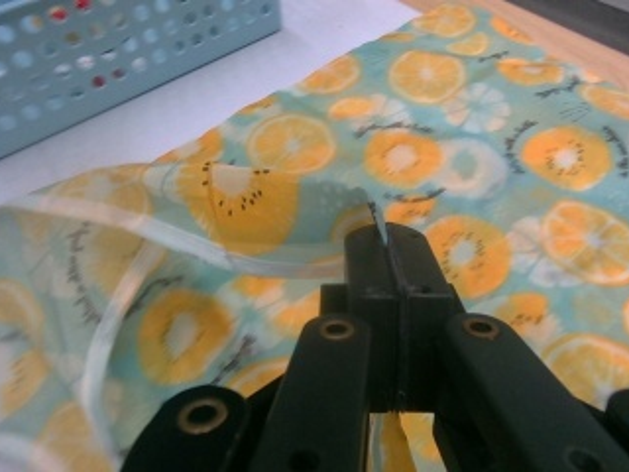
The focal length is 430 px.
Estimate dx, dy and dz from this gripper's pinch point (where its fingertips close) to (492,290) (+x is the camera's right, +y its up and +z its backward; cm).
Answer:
(6.8, -1.9, -8.6)

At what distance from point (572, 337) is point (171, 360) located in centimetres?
17.9

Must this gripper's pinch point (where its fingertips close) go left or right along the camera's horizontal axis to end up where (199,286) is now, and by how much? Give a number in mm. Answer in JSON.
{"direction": "left", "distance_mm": 72}

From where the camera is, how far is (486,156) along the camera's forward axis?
0.798 ft

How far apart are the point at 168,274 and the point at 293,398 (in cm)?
17.2

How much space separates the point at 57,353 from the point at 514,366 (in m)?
0.20

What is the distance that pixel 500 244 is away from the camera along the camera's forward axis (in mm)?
210

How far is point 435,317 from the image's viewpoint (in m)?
0.08

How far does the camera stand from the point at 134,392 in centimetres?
19.0

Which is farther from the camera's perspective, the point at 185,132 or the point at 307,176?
the point at 185,132

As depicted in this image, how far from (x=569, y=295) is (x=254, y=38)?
288 mm

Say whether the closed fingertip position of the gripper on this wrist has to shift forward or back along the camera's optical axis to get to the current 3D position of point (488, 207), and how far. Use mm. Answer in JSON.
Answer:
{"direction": "forward", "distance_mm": 112}

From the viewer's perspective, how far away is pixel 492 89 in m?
0.27

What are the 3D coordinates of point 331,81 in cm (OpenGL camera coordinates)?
(1.2, 10.6, -29.3)

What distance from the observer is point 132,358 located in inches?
7.80

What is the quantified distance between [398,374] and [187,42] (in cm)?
30.1

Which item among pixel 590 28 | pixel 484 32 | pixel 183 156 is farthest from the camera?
pixel 590 28

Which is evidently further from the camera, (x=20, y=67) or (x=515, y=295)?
(x=20, y=67)

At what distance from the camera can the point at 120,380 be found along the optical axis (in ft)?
0.64

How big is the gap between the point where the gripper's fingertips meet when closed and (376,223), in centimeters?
2.3

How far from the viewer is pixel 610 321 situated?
0.18 metres

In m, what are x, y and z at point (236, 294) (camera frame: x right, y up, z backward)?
(-0.037, -0.028, -0.209)

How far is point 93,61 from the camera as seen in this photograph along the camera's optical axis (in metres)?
0.28

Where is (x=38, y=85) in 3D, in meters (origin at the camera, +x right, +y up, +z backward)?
(-0.169, 0.092, -0.272)

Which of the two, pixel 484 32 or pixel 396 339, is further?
pixel 484 32

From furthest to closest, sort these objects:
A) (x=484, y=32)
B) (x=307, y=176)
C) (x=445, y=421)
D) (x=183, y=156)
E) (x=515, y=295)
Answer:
(x=484, y=32) > (x=183, y=156) > (x=307, y=176) > (x=515, y=295) > (x=445, y=421)
